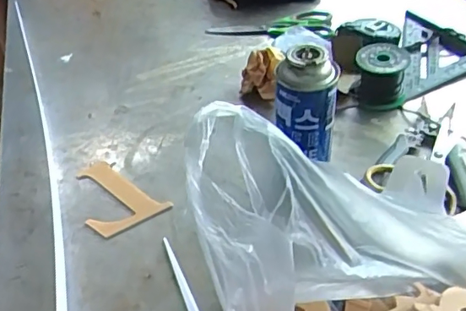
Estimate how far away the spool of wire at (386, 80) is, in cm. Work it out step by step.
Edge pixels: (383, 42), (383, 109)
True span ≈ 9.8 cm
Span in pixels = 109 - 42 = 67 px
Focal length ≈ 510 px
Distance = focal length × true span / span in pixels = 510 × 9.8 / 67 = 74.6 cm
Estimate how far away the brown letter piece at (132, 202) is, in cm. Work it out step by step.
Edge pixels: (79, 171), (153, 217)
True span ≈ 10.8 cm
Span in pixels = √((153 - 79)² + (217 - 171)²) = 87 px
Distance = focal length × true span / span in pixels = 510 × 10.8 / 87 = 63.3 cm
